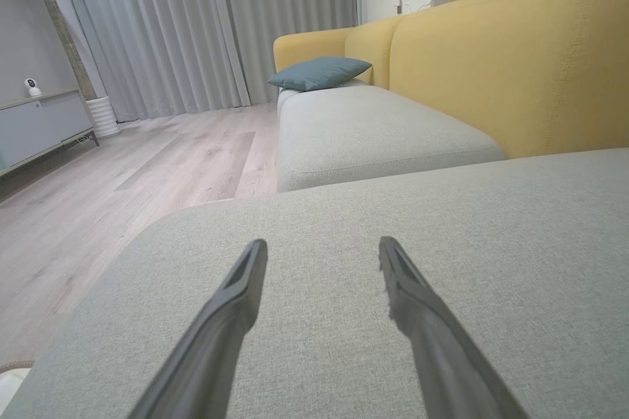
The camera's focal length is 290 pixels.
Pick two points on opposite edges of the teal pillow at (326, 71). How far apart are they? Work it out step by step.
Physical span ≈ 64.8 cm
Opposite edges: (267, 80), (370, 66)
Span in the image = √((370 − 267)² + (80 − 66)²) = 104 px
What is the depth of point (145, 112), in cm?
343.6
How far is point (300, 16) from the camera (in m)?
3.130
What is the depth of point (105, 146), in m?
2.505
